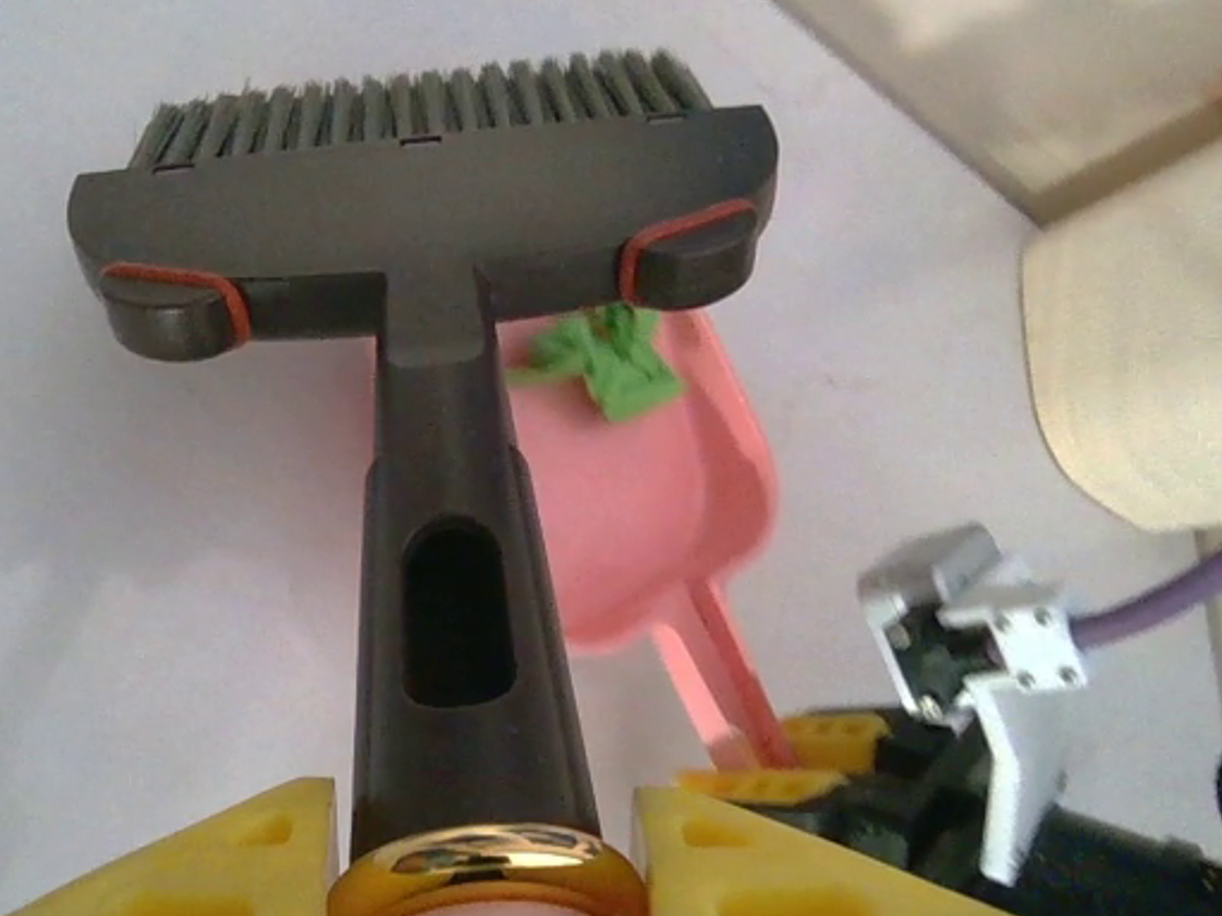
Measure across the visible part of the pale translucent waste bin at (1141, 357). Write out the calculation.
Physical span ~ 22.1 cm
Edge pixels: (1133, 187), (1133, 522)
Apparent span = 522 - 187 = 335 px
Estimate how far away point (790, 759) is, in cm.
30.3
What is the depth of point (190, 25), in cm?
31.7
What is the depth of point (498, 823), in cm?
8.1
